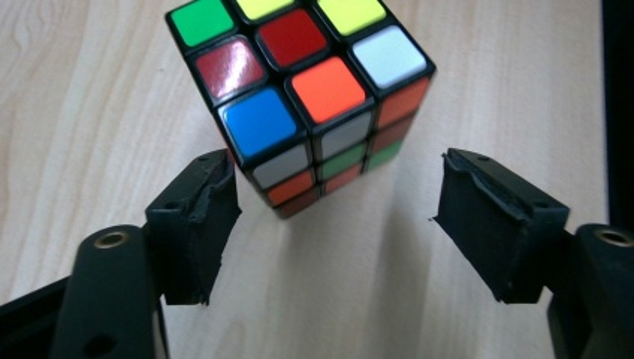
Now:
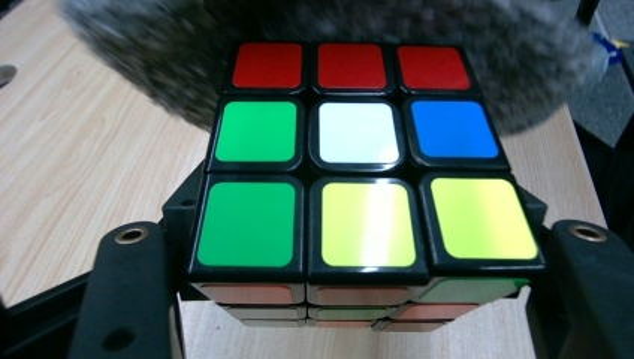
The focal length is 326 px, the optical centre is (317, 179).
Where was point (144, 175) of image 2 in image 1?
out of view
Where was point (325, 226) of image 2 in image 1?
moved
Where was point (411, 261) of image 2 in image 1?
moved
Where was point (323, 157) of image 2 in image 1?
moved
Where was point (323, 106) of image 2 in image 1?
moved
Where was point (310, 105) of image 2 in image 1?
moved
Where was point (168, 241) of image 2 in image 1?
on the gripper
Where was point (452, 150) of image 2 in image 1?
moved
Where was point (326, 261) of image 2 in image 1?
moved
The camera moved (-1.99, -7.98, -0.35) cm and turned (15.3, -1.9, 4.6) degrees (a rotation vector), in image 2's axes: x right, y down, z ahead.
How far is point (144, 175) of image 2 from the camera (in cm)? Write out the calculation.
Match in image 1: out of view, so can't triangulate
Depth by eye ~ 23.2 cm
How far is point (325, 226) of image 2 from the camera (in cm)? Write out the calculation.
Match in image 1: it moved, so can't triangulate
Depth by eye ~ 6.2 cm
